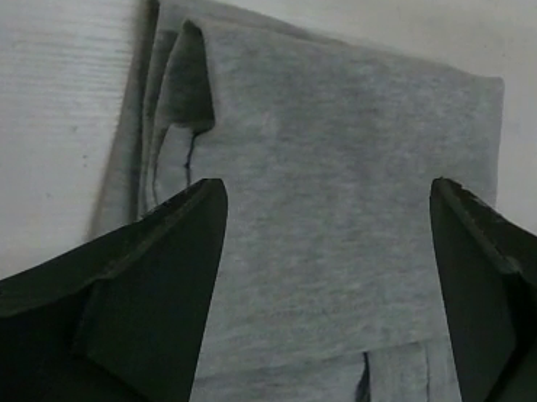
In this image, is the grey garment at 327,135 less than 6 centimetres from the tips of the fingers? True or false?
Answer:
false
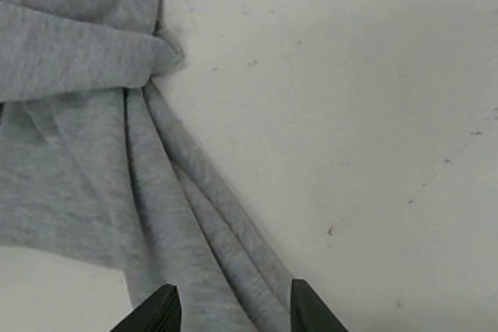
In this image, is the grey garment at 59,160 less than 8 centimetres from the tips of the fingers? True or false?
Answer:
false
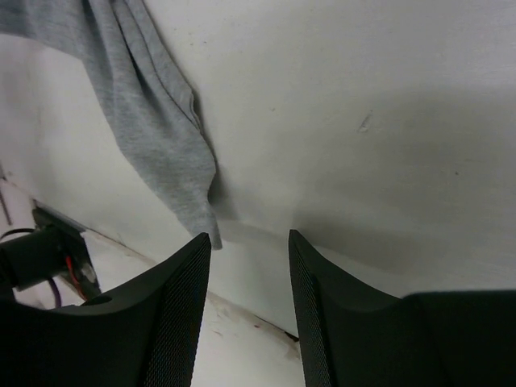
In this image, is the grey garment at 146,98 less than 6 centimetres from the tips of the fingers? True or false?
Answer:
false
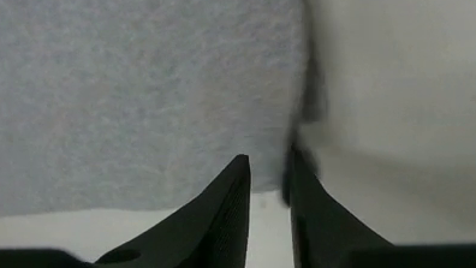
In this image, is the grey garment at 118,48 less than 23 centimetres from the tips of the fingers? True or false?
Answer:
true
